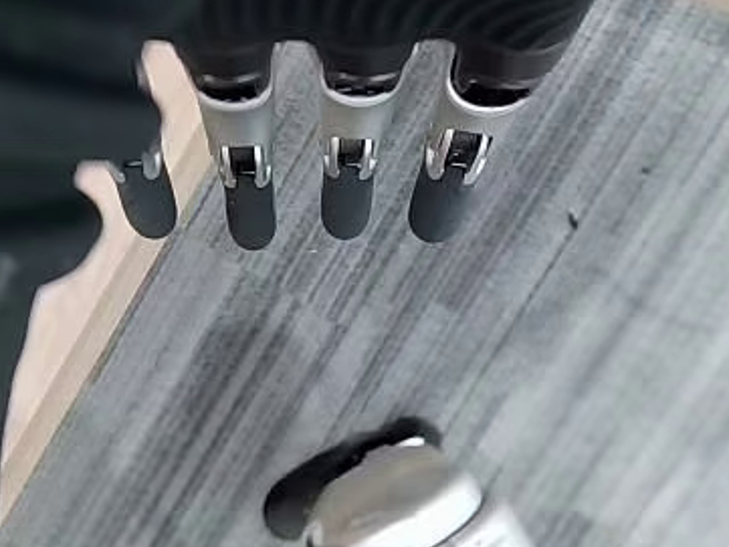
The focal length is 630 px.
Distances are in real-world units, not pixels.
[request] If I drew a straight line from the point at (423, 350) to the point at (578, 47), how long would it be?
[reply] 310 mm
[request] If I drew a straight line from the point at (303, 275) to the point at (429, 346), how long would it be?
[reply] 139 mm
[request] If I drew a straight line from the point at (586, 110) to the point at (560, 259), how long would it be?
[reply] 139 mm
